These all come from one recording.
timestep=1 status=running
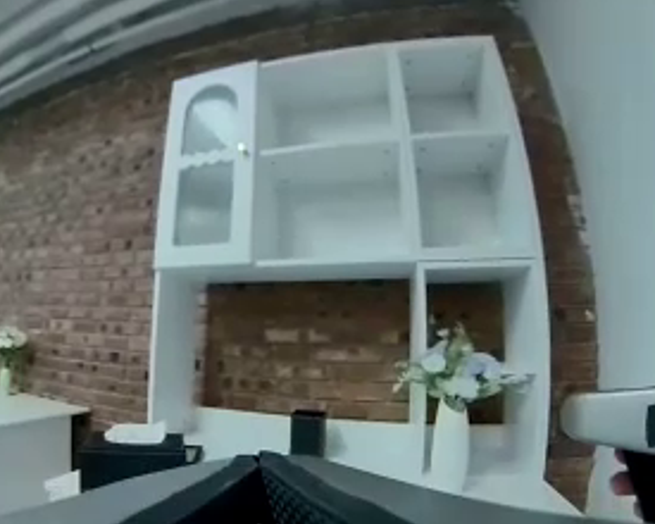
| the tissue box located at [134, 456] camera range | 53.2 cm |
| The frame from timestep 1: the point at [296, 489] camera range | 8.6 cm |
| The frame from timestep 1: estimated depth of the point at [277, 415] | 102.5 cm |
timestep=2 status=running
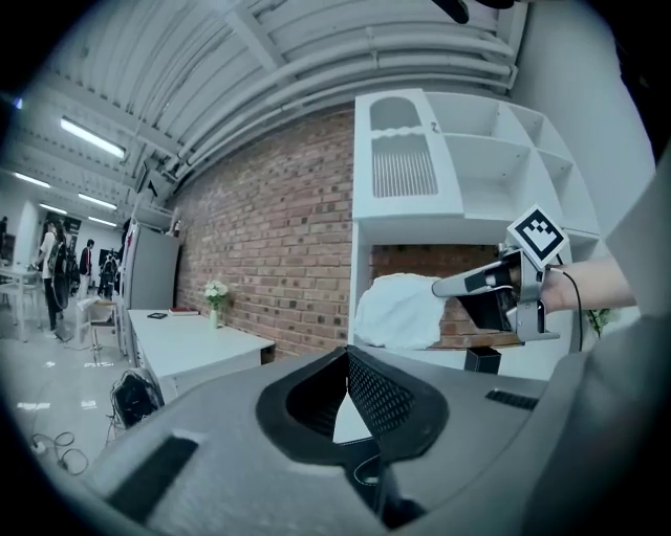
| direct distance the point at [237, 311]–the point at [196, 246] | 94.0 cm |
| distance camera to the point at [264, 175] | 102.5 cm |
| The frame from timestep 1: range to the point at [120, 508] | 6.5 cm |
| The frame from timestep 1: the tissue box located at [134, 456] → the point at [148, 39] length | 189.2 cm |
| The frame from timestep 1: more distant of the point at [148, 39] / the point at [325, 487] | The point at [148, 39] |
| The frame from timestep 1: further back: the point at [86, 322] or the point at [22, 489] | The point at [86, 322] |
